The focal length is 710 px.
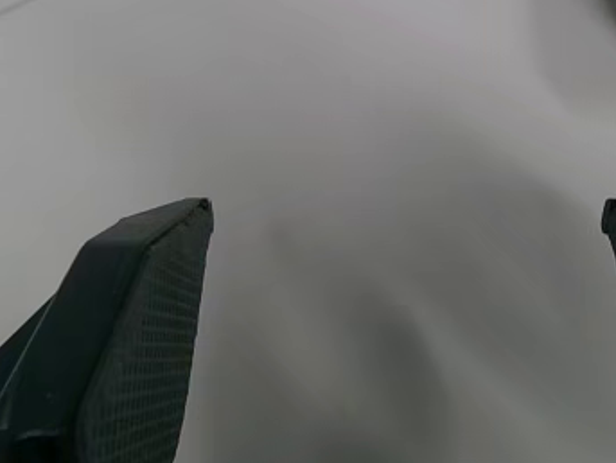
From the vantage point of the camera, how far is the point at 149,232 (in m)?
0.08

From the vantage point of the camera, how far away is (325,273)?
0.14 metres

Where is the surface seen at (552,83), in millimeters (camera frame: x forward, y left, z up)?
(149, -53, 32)

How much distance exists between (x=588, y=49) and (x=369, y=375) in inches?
3.44

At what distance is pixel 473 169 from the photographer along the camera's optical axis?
0.14 metres

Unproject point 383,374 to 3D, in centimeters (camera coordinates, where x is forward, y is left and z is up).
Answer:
(12.5, -1.3, -2.5)

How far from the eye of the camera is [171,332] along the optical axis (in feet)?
0.28

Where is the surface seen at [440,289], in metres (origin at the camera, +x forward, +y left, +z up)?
(0.130, -0.024, -0.010)

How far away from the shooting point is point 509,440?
0.11 m

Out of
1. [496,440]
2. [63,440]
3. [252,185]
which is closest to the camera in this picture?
[63,440]

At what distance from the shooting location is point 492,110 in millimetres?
148

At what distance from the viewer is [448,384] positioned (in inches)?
4.80

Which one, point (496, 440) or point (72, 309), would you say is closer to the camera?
point (72, 309)

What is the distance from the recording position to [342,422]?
12.2cm

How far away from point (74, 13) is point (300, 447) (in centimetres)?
13.2

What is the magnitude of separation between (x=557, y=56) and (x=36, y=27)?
13.4cm

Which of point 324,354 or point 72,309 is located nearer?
point 72,309

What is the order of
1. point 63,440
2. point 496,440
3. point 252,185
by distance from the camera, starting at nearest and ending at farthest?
point 63,440, point 496,440, point 252,185

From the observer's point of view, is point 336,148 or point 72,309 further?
point 336,148

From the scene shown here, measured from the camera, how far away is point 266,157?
0.491 feet
